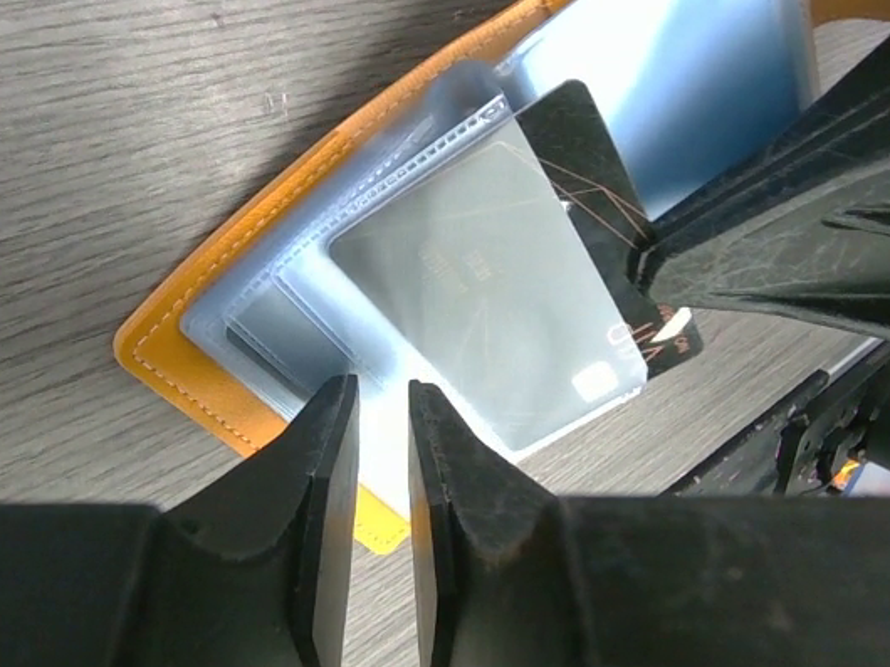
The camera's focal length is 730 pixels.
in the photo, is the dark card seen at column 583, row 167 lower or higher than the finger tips higher
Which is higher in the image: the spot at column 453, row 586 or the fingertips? the fingertips
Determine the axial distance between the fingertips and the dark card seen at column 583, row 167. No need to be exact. 0.03 metres
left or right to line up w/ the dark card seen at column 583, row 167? right
